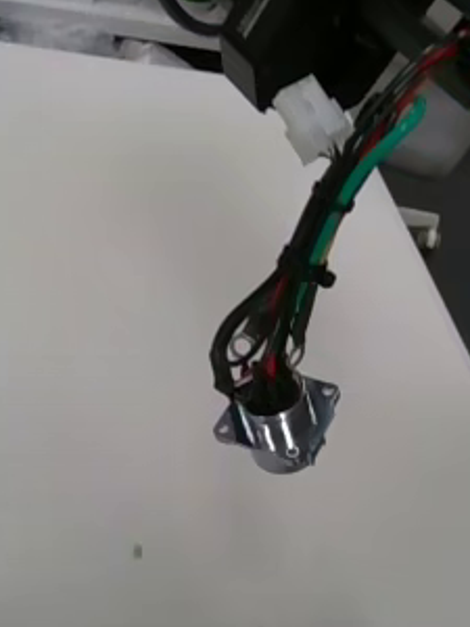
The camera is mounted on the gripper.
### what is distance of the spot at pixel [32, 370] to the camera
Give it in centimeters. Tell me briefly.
Close to 56.0 cm.

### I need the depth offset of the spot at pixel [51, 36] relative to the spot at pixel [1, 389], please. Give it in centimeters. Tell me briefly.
Around 222.0 cm deeper.

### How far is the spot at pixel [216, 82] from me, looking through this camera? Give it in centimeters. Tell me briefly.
Roughly 100.9 cm.

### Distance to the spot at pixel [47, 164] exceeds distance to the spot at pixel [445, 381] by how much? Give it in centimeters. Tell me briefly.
by 12.4 cm

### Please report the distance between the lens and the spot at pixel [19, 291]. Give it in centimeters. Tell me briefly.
It's roughly 62.1 cm from the lens.

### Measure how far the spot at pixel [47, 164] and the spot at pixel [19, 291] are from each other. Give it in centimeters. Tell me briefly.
19.5 cm

